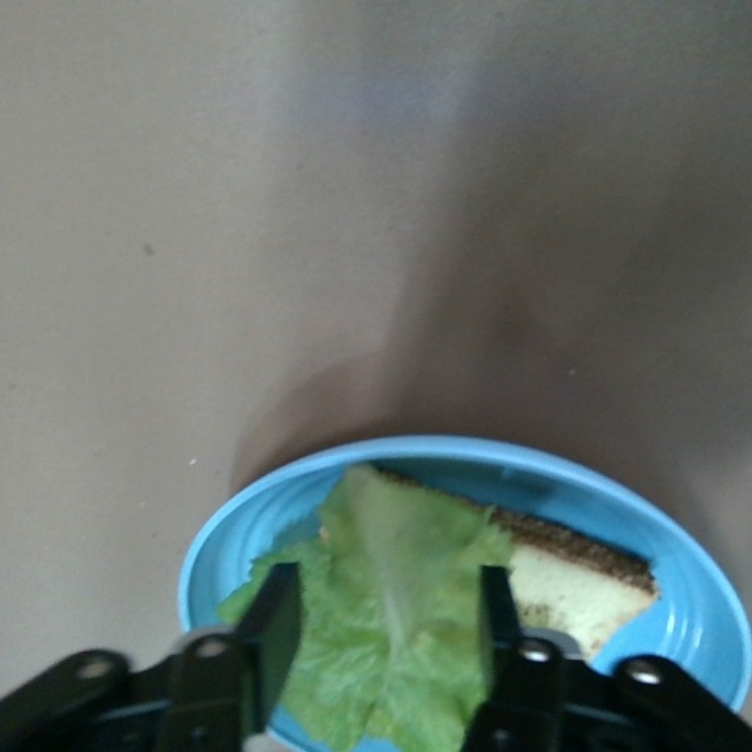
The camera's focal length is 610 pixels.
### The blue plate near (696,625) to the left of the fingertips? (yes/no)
No

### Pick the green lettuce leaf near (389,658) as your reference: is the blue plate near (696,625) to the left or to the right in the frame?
Right

